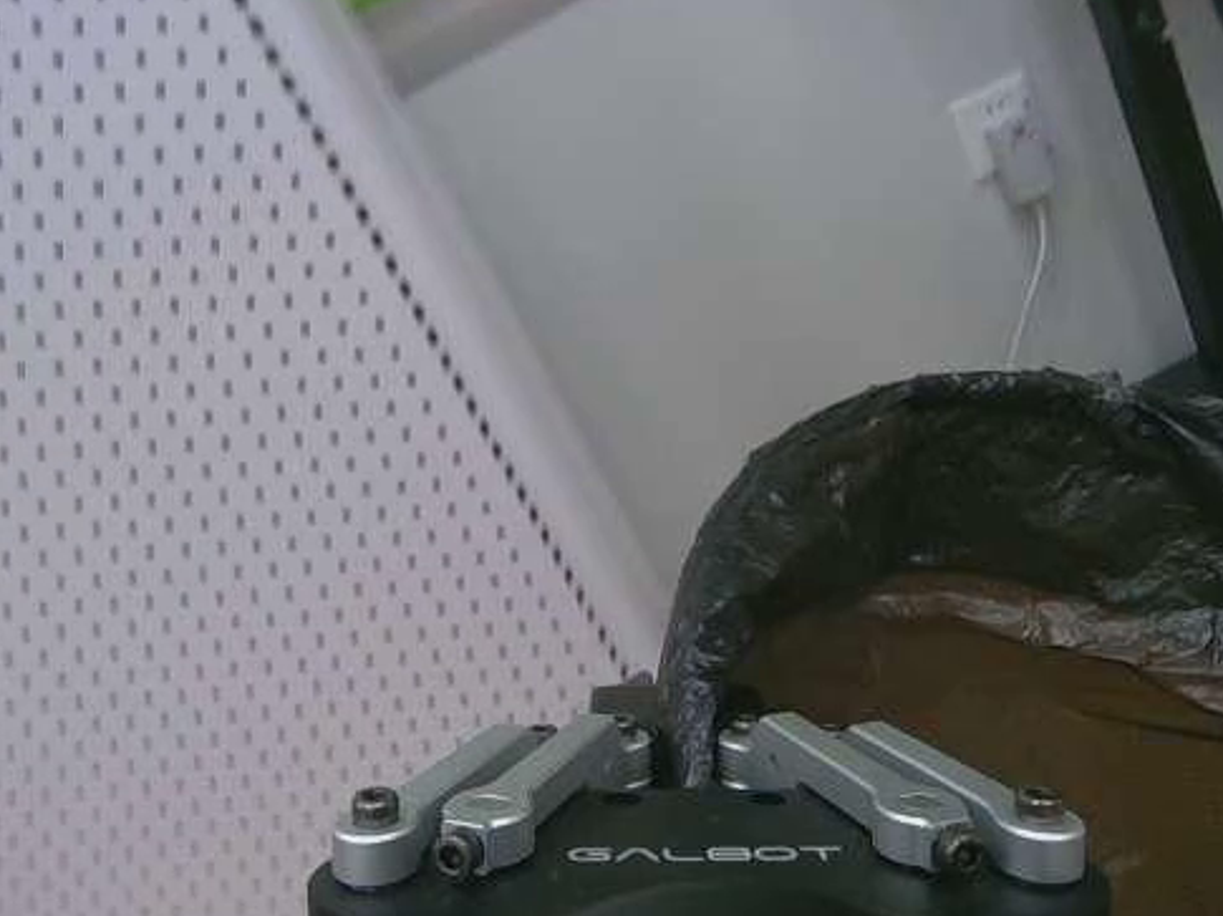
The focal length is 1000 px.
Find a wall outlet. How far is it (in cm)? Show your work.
Pixel: (1002, 102)
Edges: (959, 140), (1035, 113)
Size in the image = sqrt((1035 - 959)**2 + (140 - 113)**2) = 81 px
Actual size ~ 7.6 cm
Depth = focal length * actual size / size in the image = 1000 * 7.6 / 81 = 93.8 cm
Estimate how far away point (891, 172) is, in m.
1.013
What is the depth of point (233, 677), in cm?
55.3
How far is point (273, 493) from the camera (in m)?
0.526
